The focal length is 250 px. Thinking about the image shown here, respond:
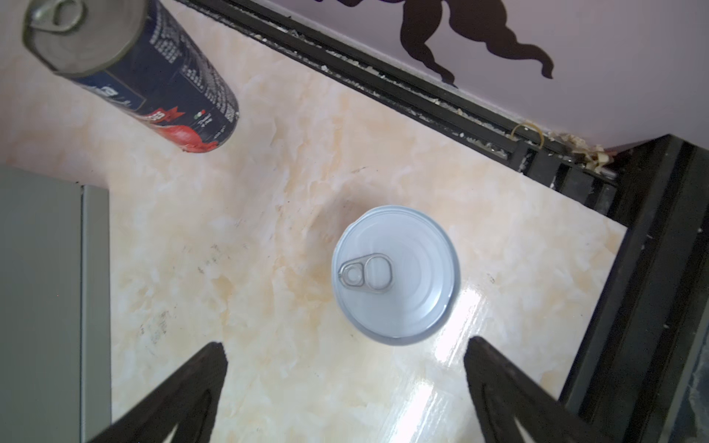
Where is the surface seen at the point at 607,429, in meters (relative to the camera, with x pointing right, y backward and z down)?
(0.179, -0.170, 0.141)

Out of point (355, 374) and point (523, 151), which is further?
point (523, 151)

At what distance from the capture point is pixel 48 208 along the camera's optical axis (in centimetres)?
19.6

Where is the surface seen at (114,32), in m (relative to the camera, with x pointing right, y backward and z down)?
(-0.128, -0.138, -0.092)

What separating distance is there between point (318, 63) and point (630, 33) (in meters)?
0.24

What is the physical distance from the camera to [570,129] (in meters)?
0.24

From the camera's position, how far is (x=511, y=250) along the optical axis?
19.9 cm

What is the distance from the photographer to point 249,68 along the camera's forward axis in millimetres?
248

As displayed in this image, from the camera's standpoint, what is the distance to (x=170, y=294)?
0.22 meters

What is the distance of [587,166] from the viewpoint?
0.25m

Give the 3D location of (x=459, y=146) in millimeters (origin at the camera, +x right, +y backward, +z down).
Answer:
(100, -216, -52)

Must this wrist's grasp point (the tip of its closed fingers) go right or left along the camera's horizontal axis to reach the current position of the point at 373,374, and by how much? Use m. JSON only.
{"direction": "right", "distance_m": 0.023}

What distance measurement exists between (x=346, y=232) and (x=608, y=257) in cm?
20.9

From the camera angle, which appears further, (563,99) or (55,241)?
(563,99)

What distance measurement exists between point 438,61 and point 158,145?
291mm

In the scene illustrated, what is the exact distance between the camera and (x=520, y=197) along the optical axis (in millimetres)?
205

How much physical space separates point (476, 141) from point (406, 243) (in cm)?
15.1

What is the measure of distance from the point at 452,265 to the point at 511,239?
92 mm

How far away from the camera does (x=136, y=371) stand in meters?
0.21

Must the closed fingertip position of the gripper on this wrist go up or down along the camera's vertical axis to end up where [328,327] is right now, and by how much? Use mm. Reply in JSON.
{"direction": "down", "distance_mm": 39}

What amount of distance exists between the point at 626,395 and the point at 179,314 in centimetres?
34.1

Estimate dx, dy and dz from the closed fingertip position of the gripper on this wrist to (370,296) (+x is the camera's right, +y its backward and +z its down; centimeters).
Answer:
(1.7, -5.1, -0.3)

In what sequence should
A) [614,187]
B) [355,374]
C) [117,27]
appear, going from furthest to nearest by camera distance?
[614,187] → [355,374] → [117,27]

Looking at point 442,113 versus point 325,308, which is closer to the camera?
point 325,308

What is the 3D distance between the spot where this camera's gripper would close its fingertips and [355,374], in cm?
12.2

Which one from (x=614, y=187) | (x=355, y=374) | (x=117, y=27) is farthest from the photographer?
(x=614, y=187)

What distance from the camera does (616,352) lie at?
0.576 ft
